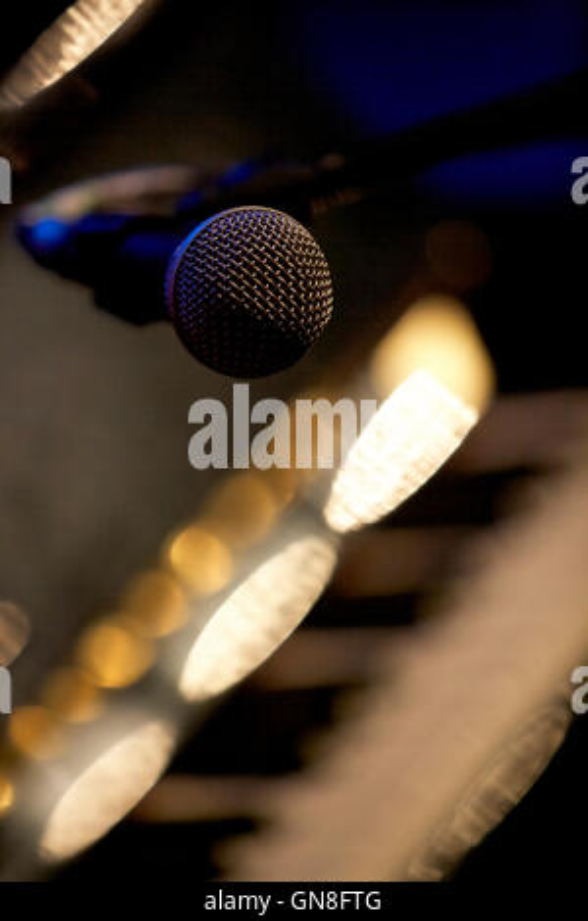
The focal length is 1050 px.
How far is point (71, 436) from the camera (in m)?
0.455
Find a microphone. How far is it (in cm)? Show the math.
Position in the image: (202, 281)
Edges: (18, 234), (328, 312)
Span in the image = sqrt((328 - 18)^2 + (312 - 234)^2) = 320 px
Actual span ≈ 9.5 cm
Distance = focal length * actual span / span in the image = 1050 * 9.5 / 320 = 31.2 cm
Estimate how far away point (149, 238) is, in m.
0.341
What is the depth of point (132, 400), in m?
0.460
